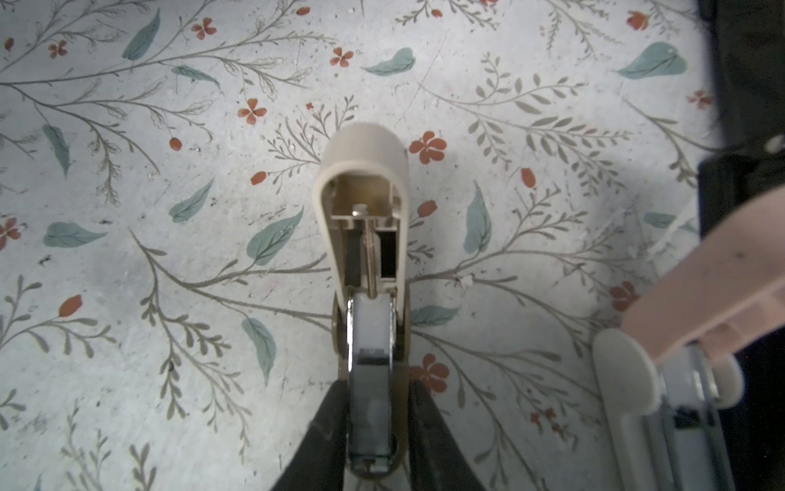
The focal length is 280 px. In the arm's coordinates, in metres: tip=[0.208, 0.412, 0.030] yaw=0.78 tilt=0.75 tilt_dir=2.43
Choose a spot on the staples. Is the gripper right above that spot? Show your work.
Staples: pixel (368, 399)
Going straight down, the gripper lands at: (374, 395)
Gap right in the image ≈ -0.002 m
Gap up in the image ≈ 0.001 m
Image right, in the arm's axes = (cos(yaw), sin(yaw)) = (cos(0.78), sin(0.78)) = (0.711, 0.703)
Image up, in the arm's axes = (-sin(yaw), cos(yaw)) = (-0.703, 0.711)
Move = gap right · image right + gap up · image up = -0.002 · (0.711, 0.703) + 0.001 · (-0.703, 0.711) = (-0.002, -0.001) m
Target = tip + move = (0.208, 0.412) + (-0.002, -0.001) = (0.206, 0.411) m
Length of the move = √((-0.002)² + (-0.001)²) = 0.002 m
Lined up (within 0.02 m)? 0.002 < 0.02, so yes
